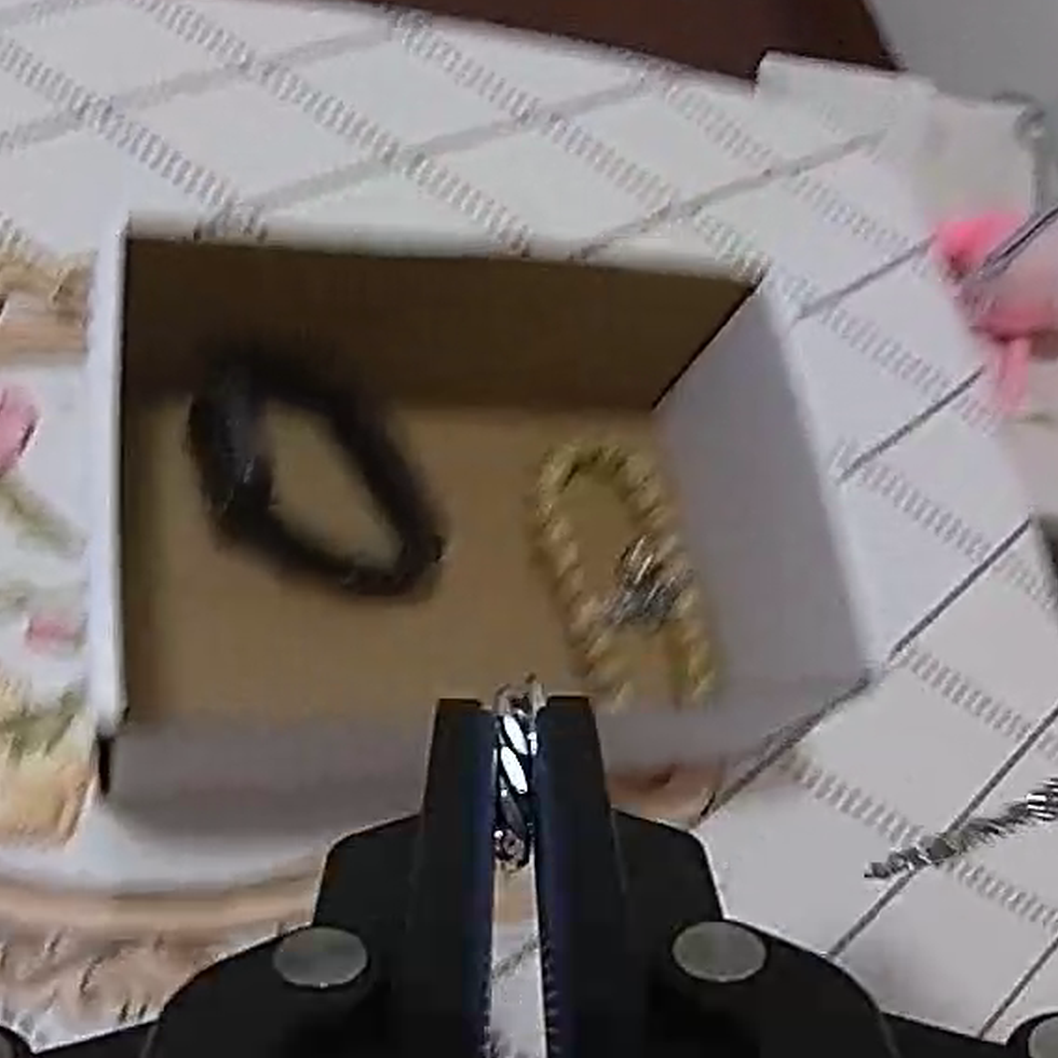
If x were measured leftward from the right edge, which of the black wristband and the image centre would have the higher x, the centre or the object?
the object
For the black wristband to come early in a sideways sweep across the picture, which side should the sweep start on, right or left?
left
